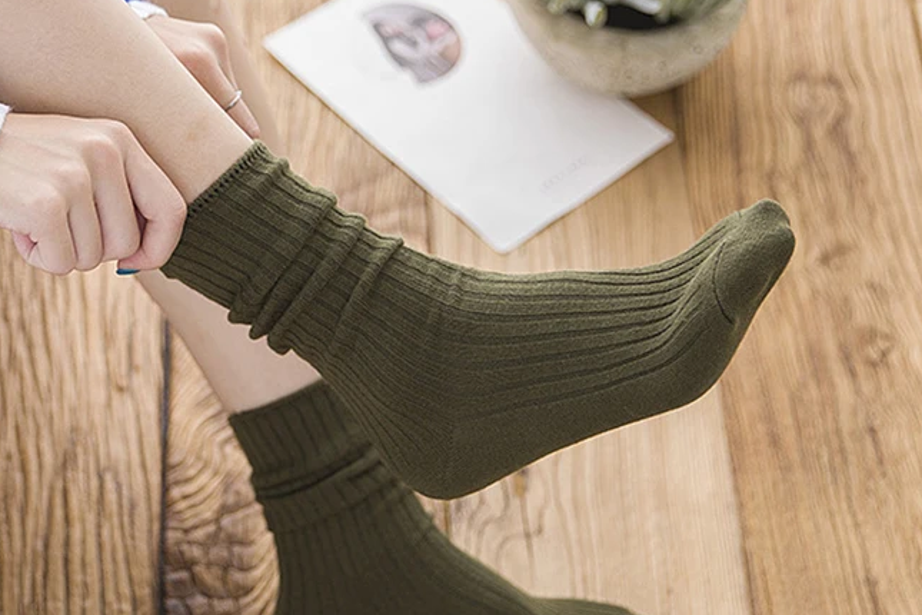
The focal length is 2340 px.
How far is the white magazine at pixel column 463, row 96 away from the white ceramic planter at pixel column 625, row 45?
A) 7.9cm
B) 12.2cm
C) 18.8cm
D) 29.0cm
B)
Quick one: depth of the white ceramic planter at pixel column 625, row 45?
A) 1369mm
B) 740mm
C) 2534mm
A)
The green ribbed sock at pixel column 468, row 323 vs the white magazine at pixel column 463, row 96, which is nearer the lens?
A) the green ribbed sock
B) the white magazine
A)
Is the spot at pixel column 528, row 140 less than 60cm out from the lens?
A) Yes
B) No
B)
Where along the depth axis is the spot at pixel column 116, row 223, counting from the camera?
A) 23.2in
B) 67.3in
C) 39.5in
C)
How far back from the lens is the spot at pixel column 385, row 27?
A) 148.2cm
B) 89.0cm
A)
